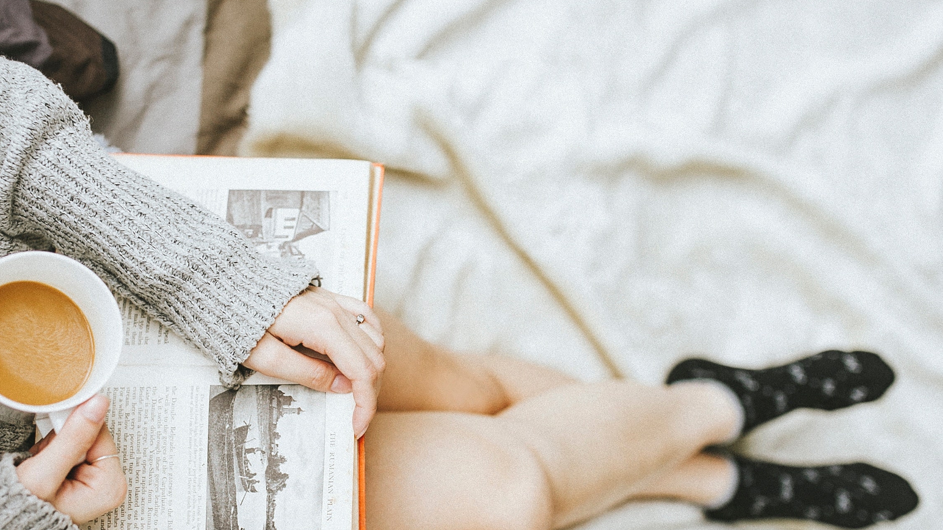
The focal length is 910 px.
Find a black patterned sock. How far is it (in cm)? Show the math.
Location: (795, 382)
Endpoints: (666, 382), (893, 379)
Apparent size = sqrt((893 - 666)^2 + (382 - 379)^2) = 227 px
Actual size: about 21.7 cm
Distance = focal length * actual size / apparent size = 910 * 21.7 / 227 = 87.0 cm
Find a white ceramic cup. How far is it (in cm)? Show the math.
Location: (79, 295)
Endpoints: (25, 424), (57, 254)
Apparent size = sqrt((57 - 25)^2 + (424 - 254)^2) = 173 px
Actual size: about 10.1 cm
Distance = focal length * actual size / apparent size = 910 * 10.1 / 173 = 53.1 cm
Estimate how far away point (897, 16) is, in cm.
96.6
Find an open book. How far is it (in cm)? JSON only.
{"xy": [244, 445], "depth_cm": 60.8}
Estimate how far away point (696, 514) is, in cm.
88.7
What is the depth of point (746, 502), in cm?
86.9
